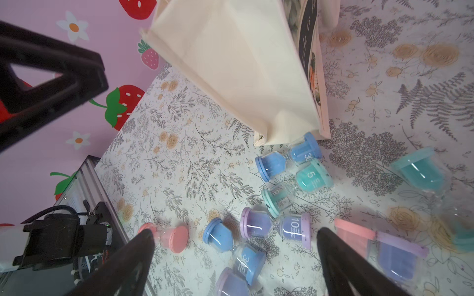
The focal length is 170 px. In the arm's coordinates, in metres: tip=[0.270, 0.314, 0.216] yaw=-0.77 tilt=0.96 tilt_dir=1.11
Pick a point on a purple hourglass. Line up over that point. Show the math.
Purple hourglass: at (277, 226)
Going straight down, the gripper lands at: (283, 232)
Gap right in the image ~ -0.010 m
Gap up in the image ~ 0.008 m
Image right, in the arm's axes = (cos(yaw), sin(yaw)) = (cos(-0.77), sin(-0.77)) = (0.718, -0.696)
Image up, in the arm's axes = (-sin(yaw), cos(yaw)) = (0.696, 0.718)
Move = gap right * image right + gap up * image up = -0.010 * (0.718, -0.696) + 0.008 * (0.696, 0.718) = (-0.002, 0.013) m
Goal = tip + move = (0.270, 0.314) + (-0.002, 0.013) = (0.268, 0.327) m
Length of the move = sqrt((-0.002)**2 + 0.013**2) = 0.013 m
Already lined up (within 0.02 m)? 0.013 < 0.02, so yes
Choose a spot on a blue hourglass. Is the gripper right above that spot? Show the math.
Blue hourglass: at (287, 159)
Going straight down, the gripper lands at: (283, 232)
Gap right in the image ~ 0.017 m
Gap up in the image ~ 0.106 m
Image right, in the arm's axes = (cos(yaw), sin(yaw)) = (cos(-0.77), sin(-0.77)) = (0.718, -0.696)
Image up, in the arm's axes = (-sin(yaw), cos(yaw)) = (0.696, 0.718)
Move = gap right * image right + gap up * image up = 0.017 * (0.718, -0.696) + 0.106 * (0.696, 0.718) = (0.086, 0.064) m
Goal = tip + move = (0.270, 0.314) + (0.086, 0.064) = (0.356, 0.378) m
Length of the move = sqrt(0.086**2 + 0.064**2) = 0.107 m
Lined up (within 0.02 m)? 0.107 >= 0.02, so no
